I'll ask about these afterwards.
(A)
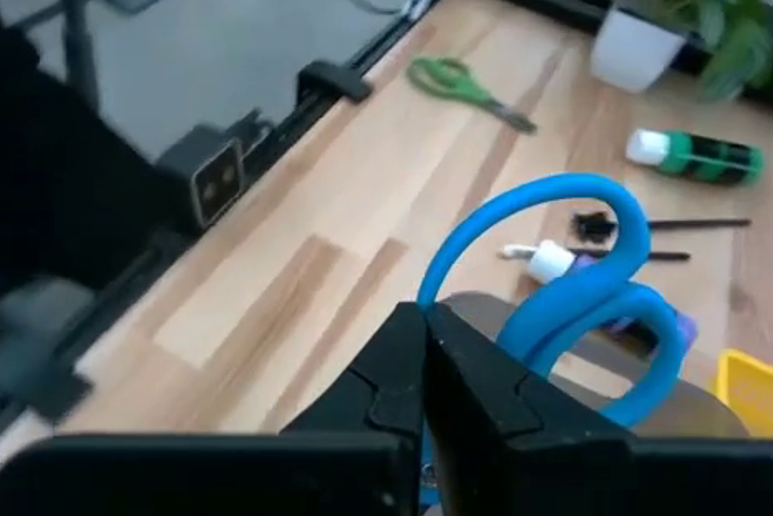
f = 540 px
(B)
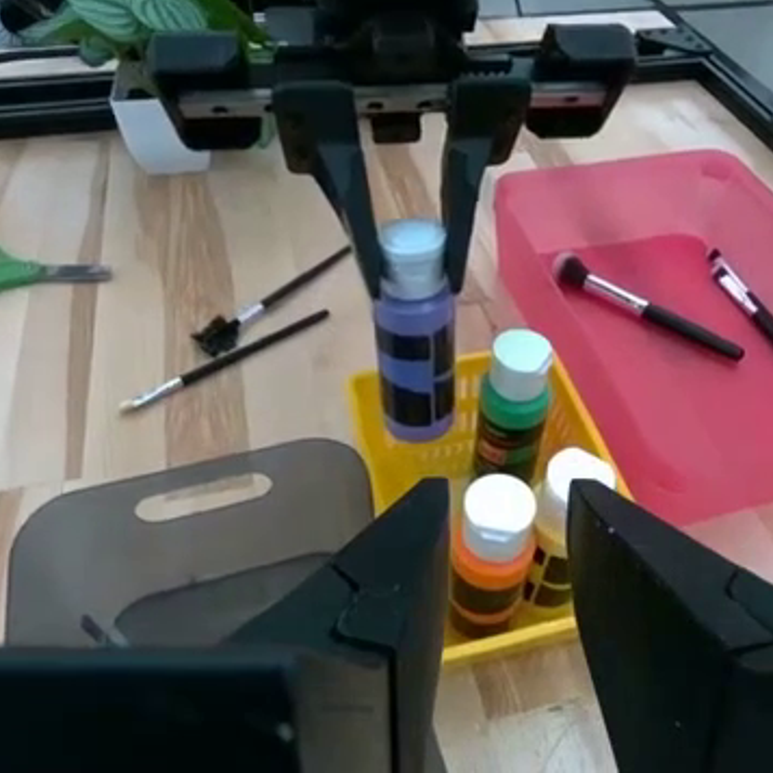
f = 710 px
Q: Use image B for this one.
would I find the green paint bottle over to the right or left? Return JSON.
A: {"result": "right"}
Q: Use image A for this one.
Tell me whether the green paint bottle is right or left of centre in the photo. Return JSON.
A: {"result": "right"}
